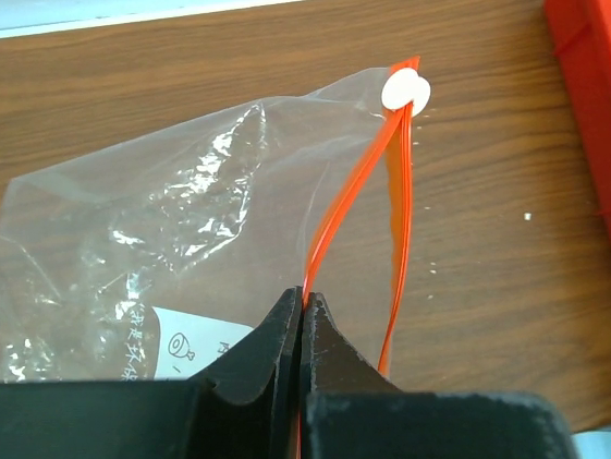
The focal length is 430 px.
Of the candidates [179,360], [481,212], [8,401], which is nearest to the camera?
[8,401]

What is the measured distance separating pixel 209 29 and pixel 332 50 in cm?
10.4

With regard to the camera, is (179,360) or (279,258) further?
(279,258)

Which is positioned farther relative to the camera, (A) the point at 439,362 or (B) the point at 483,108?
(B) the point at 483,108

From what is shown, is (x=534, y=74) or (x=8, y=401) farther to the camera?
(x=534, y=74)

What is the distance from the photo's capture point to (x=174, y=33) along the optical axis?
0.354 metres

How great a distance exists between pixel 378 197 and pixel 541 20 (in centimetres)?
23.1

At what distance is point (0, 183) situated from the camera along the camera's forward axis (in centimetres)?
32.6

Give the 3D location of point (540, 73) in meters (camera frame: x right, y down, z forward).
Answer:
(0.209, -0.139, 0.364)

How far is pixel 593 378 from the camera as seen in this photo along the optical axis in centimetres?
32.0

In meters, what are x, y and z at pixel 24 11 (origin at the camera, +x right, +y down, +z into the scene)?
(-0.221, -0.172, 0.344)

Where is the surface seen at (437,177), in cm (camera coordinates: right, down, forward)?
(10.8, -4.3, 34.3)

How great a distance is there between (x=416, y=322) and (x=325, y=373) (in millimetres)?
261

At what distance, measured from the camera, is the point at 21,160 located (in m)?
0.329

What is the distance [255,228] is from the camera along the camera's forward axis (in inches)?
12.39

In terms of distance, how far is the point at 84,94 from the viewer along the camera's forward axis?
1.118 feet

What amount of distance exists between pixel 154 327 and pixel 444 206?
23.6 cm

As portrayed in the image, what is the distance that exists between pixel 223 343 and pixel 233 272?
50 mm

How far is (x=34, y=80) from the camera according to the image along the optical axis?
1.119 ft

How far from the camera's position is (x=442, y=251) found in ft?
1.092

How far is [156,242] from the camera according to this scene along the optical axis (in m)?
0.309

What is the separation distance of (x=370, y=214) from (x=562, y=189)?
168mm

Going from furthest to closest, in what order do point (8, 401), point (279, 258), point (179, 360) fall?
point (279, 258) > point (179, 360) > point (8, 401)
